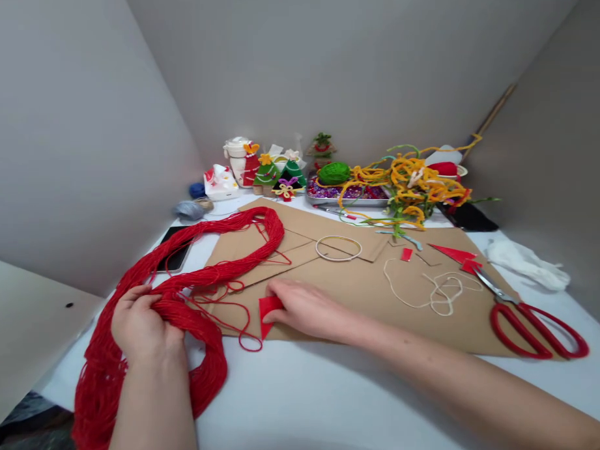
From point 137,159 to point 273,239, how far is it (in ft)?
1.266

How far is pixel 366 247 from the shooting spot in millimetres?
426

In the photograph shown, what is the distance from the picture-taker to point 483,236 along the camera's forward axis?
467mm

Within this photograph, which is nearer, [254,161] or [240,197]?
[254,161]

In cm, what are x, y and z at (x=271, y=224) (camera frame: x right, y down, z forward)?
(-6.8, -0.3, 46.5)

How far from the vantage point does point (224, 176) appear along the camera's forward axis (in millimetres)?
571

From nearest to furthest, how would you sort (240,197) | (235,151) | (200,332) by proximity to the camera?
1. (200,332)
2. (235,151)
3. (240,197)

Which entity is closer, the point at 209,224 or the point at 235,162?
the point at 209,224

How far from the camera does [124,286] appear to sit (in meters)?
0.349

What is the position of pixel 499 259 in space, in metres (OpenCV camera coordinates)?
(0.380, 0.086, 0.418)

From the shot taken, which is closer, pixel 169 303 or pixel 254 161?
pixel 169 303

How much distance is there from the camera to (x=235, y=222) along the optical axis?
18.91 inches

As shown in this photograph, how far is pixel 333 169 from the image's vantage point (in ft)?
1.872

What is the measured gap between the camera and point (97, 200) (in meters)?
0.373

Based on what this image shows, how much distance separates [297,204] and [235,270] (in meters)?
0.305

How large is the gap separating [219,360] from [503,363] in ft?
1.228

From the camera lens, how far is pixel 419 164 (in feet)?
1.540

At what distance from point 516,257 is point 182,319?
59.7 cm

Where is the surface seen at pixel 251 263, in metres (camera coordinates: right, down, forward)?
(-0.092, 0.096, 0.376)

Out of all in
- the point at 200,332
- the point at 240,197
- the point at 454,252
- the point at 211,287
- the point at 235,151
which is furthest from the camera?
the point at 240,197

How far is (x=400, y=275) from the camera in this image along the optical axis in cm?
37.8

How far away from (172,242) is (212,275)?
16.3cm

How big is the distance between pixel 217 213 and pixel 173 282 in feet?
0.955
